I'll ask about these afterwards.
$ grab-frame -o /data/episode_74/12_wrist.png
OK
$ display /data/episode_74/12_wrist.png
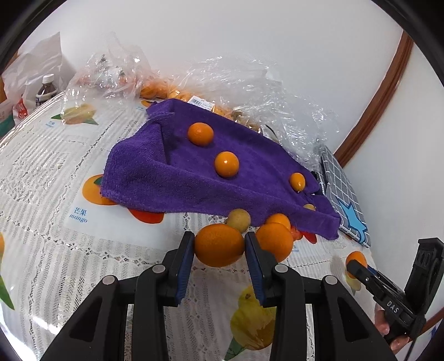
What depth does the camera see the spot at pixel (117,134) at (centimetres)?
approx. 19.2 cm
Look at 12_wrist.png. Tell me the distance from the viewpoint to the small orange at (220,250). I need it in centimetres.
approx. 10.8 cm
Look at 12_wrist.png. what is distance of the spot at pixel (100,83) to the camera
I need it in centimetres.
approx. 19.1 cm
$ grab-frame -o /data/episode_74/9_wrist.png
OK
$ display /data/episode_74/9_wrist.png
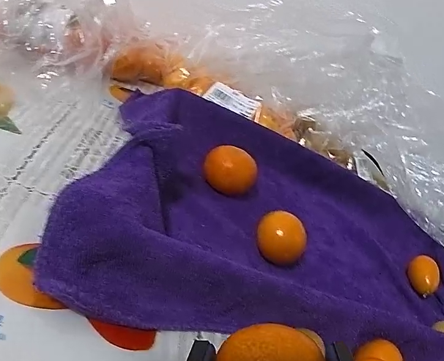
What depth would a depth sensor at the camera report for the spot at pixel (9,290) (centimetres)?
approx. 14.2 cm
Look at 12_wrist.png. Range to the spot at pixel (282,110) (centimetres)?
approx. 38.5 cm
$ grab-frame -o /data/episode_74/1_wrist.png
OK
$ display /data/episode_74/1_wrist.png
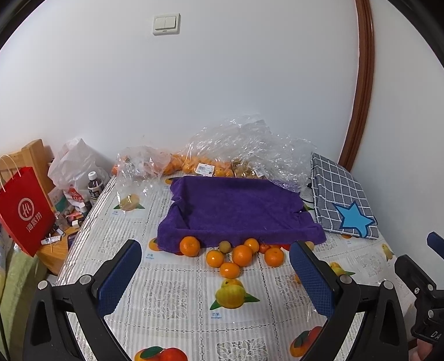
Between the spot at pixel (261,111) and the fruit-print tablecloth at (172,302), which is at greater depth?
the spot at pixel (261,111)
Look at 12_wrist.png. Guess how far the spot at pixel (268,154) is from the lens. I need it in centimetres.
approx. 36.9 cm
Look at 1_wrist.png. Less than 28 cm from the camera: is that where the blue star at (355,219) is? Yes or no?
no
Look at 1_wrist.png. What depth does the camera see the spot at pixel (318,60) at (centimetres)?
approx. 50.1 cm
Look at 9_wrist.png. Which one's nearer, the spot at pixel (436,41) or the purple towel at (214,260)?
the purple towel at (214,260)
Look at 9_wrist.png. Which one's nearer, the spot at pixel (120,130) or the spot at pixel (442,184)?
the spot at pixel (120,130)
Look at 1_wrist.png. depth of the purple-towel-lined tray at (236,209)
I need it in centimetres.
approx. 45.6 cm
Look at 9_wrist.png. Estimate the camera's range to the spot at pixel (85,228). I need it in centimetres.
approx. 15.9 cm
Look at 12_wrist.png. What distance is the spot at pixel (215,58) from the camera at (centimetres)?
approx. 32.2 cm
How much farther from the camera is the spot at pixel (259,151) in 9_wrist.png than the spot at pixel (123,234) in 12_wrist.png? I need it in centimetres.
23.7 cm
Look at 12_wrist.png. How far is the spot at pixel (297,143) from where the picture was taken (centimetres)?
approx. 40.0 cm
